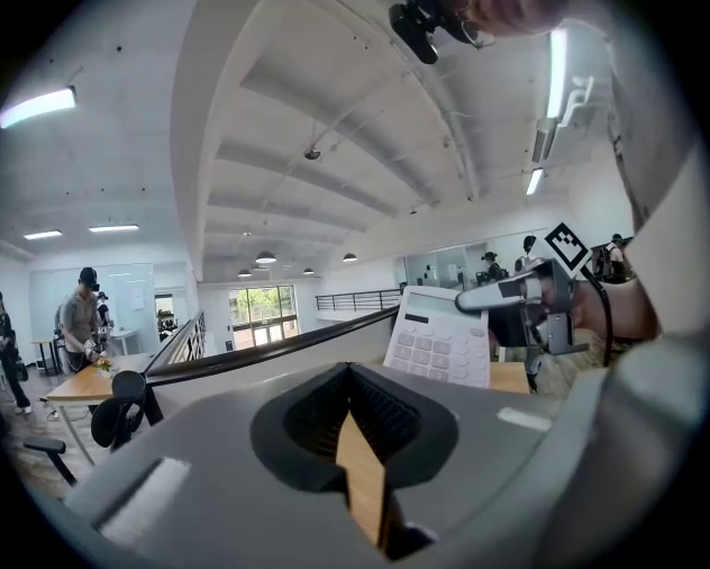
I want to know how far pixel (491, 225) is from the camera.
Around 13.4 ft.
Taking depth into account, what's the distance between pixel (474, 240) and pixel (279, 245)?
Looks like 22.0 ft.
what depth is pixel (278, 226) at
The camera is 17.2 ft from pixel (278, 226).
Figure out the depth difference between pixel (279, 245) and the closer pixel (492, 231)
Pixel (279, 245) is farther by 6.5 ft.
